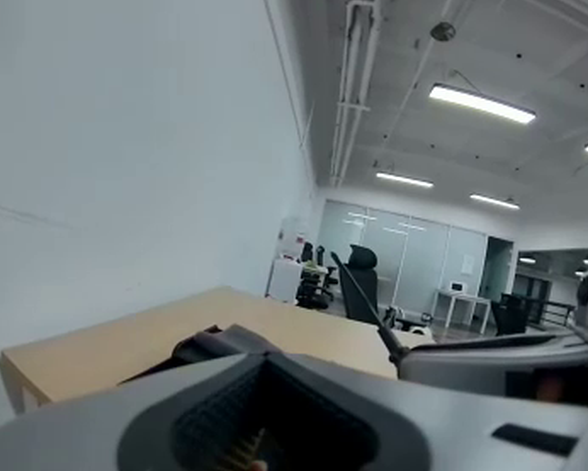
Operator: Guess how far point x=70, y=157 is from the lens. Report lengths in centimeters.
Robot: 32.9
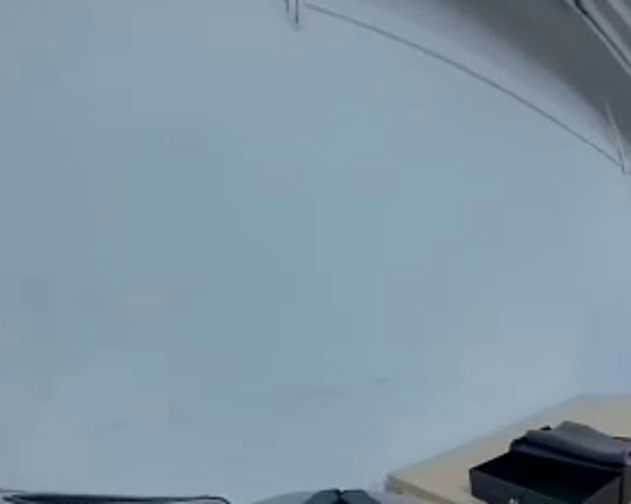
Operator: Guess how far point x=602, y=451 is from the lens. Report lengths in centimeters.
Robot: 38.1
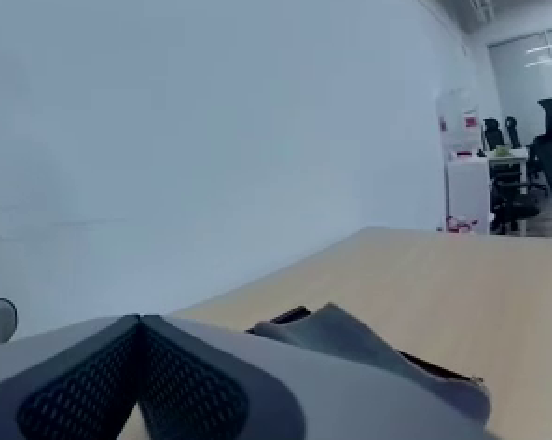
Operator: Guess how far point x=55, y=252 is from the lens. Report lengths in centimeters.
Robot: 37.3
